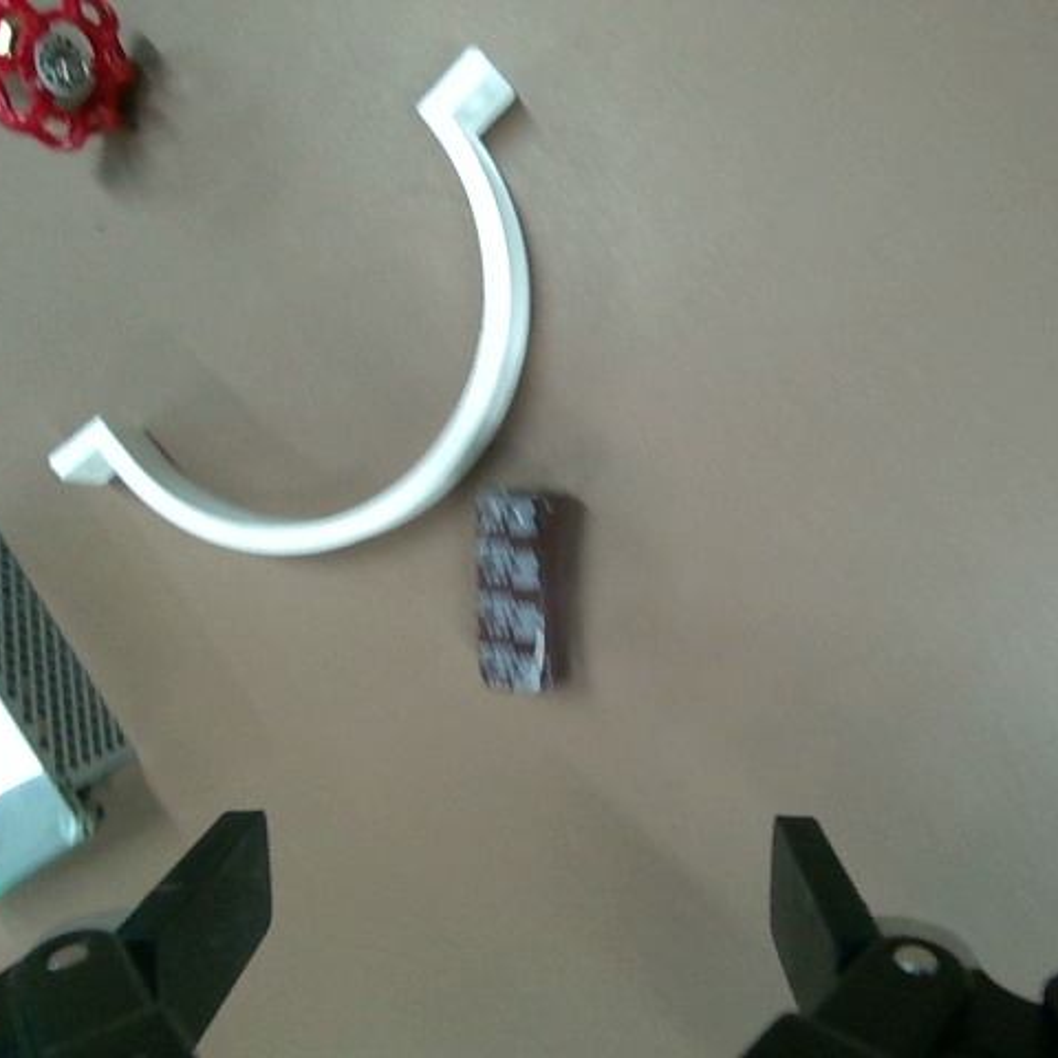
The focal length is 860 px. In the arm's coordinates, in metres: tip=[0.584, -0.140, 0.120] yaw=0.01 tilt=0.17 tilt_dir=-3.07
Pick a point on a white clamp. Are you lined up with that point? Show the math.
White clamp: pixel (481, 411)
Where the gripper would land: (606, 687)
Offset right in the picture ≈ -0.034 m
Offset up in the picture ≈ 0.091 m
Picture right, in the arm's axes = (cos(yaw), sin(yaw)) = (cos(0.01), sin(0.01)) = (1.000, 0.010)
Picture up, in the arm's axes = (-sin(yaw), cos(yaw)) = (-0.010, 1.000)
Move = offset right × picture right + offset up × picture up = -0.034 × (1.000, 0.010) + 0.091 × (-0.010, 1.000) = (-0.035, 0.091) m
Target = tip + move = (0.584, -0.140) + (-0.035, 0.091) = (0.549, -0.049) m
Distance to move = √((-0.035)² + 0.091²) = 0.097 m
Lined up (within 0.02 m)? 0.097 ≥ 0.02, so no
